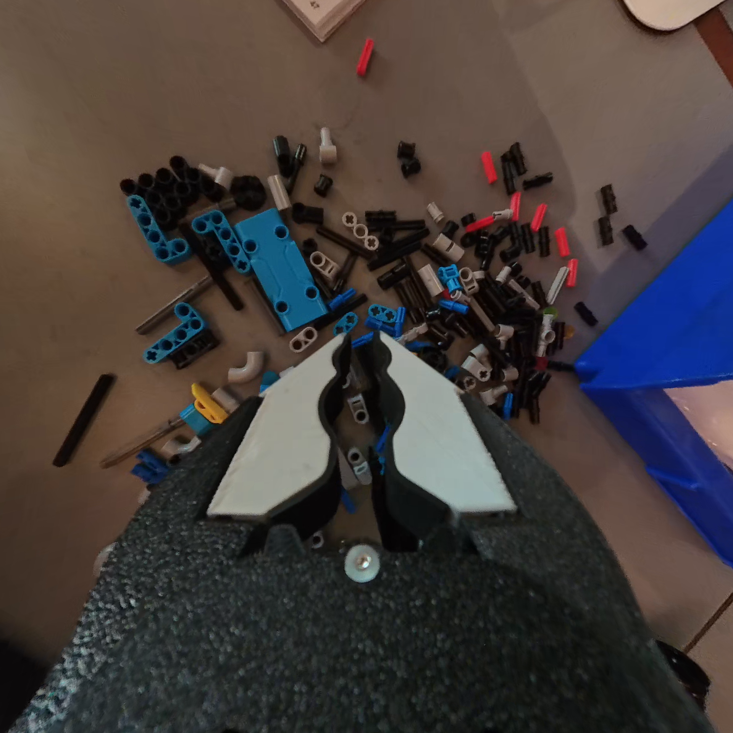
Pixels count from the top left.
- 3D dist the surface at (x=390, y=488) to the black axle at (x=83, y=420): 0.155 meters.
- 3D dist the small blue pin at (x=363, y=341) to the flat blue panel at (x=277, y=265): 0.056 meters.
- 3D dist the surface at (x=394, y=297) to the surface at (x=21, y=297): 0.175 meters.
- 3D dist the surface at (x=478, y=282) to the surface at (x=708, y=442): 0.140 meters.
- 3D dist the surface at (x=706, y=257) to the surface at (x=407, y=519): 0.217 meters.
- camera-to-small blue pin at (x=363, y=341) distance: 0.161 meters.
